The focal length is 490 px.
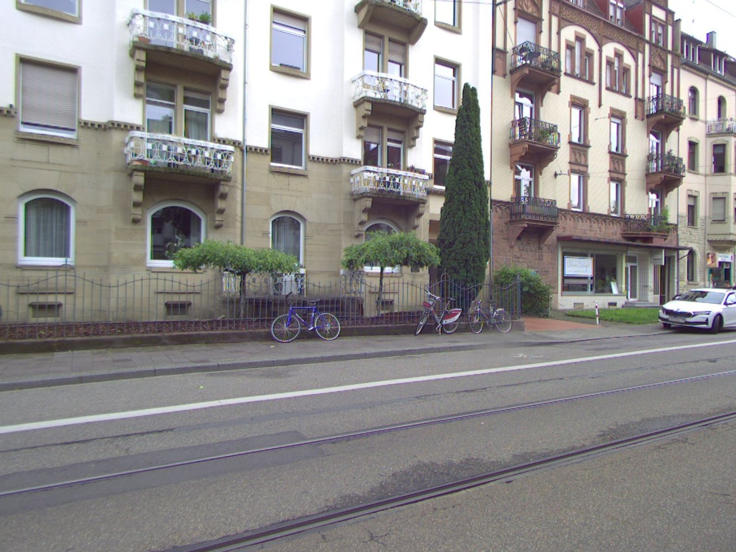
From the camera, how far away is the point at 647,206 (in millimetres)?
30355

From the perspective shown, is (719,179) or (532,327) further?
(719,179)

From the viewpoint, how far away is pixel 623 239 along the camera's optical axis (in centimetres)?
2816

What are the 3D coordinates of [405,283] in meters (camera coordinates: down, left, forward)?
(0.31, -1.53, 20.13)

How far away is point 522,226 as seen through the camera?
79.3 feet

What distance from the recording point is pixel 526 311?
66.9 ft

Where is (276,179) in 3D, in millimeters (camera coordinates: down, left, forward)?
(-3349, 3284, 17717)

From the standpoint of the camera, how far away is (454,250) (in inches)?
587

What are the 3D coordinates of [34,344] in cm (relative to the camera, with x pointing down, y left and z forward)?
(120, 606, 893)

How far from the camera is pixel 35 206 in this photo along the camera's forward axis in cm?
1455

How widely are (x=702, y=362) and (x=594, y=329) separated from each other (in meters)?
6.33

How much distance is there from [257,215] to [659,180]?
85.4 feet

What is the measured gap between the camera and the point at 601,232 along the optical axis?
27.5 metres

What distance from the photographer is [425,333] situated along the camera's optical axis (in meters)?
12.3

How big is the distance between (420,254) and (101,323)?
8359mm

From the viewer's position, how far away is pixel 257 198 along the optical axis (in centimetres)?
1735

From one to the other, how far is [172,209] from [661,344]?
18.1 meters

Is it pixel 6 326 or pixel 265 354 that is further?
pixel 6 326

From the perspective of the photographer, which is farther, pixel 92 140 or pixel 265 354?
pixel 92 140

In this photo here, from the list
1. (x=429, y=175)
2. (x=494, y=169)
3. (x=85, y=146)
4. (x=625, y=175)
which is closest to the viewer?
(x=85, y=146)

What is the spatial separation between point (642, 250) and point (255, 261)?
86.0 ft

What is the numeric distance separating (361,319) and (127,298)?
750 cm

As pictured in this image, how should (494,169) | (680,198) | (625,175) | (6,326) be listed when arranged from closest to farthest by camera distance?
(6,326) → (494,169) → (625,175) → (680,198)
